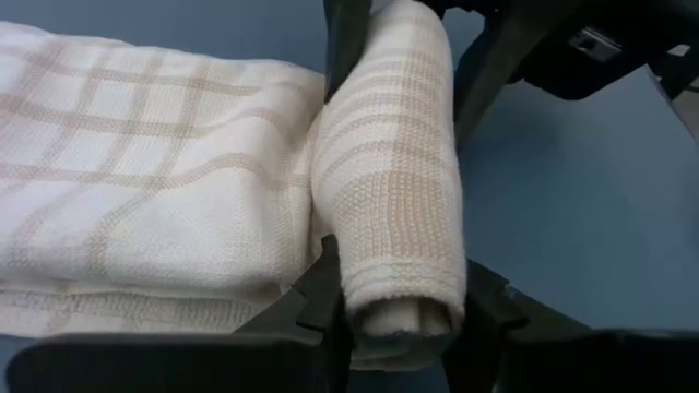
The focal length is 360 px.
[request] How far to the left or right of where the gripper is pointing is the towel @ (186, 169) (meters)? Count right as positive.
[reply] -0.070
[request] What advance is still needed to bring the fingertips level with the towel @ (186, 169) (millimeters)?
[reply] 26
